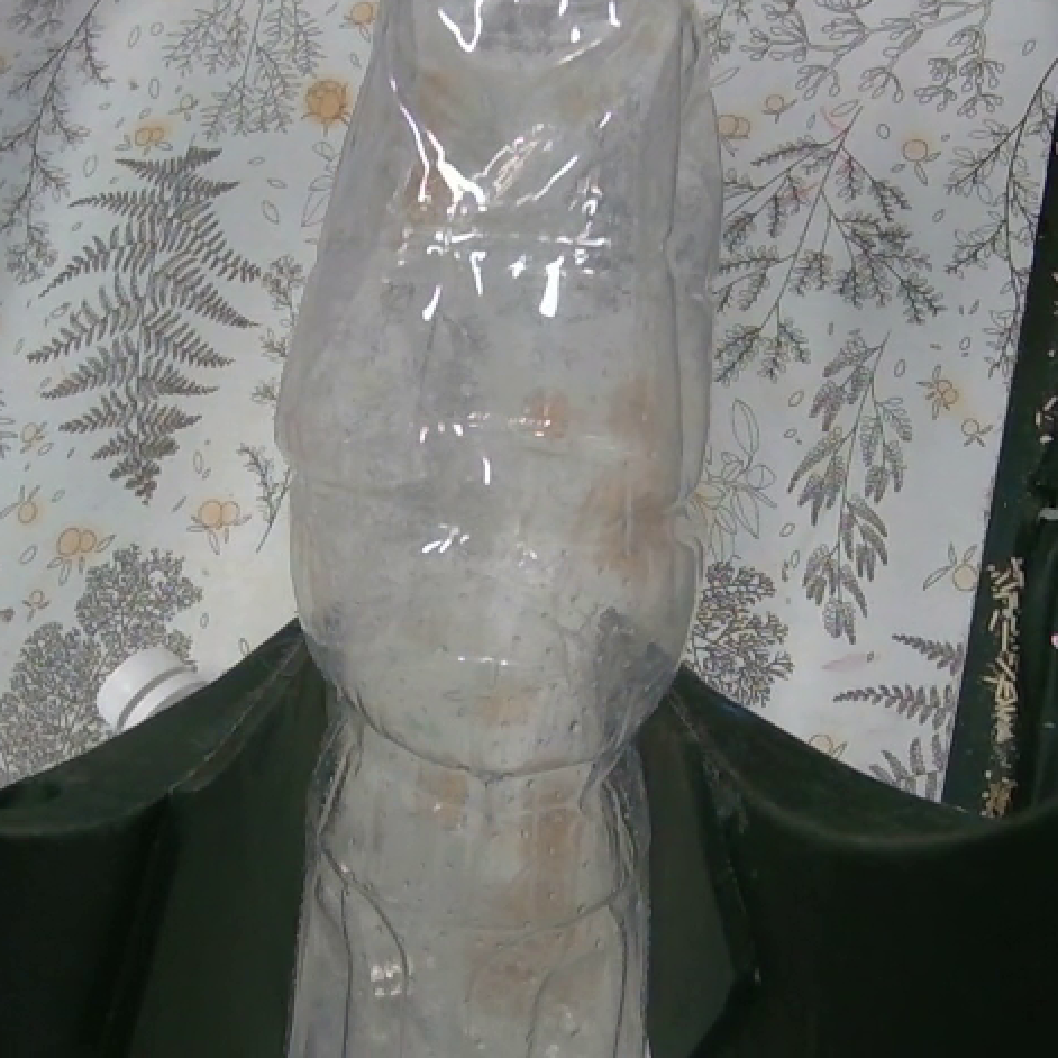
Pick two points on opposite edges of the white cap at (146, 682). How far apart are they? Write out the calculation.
Physical size ≈ 2.9 cm
Opposite edges: (100, 709), (182, 662)
Apparent size = √((182 − 100)² + (709 − 662)²) = 95 px
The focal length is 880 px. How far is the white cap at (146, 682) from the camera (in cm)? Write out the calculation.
Depth = focal length × physical size ÷ apparent size = 880 × 2.9 ÷ 95 = 26.9 cm
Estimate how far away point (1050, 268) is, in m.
0.307
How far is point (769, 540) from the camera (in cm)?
30.0
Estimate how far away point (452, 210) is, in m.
0.119
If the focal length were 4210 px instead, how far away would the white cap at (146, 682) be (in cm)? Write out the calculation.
Depth = focal length × physical size ÷ apparent size = 4210 × 2.9 ÷ 95 = 128.5 cm
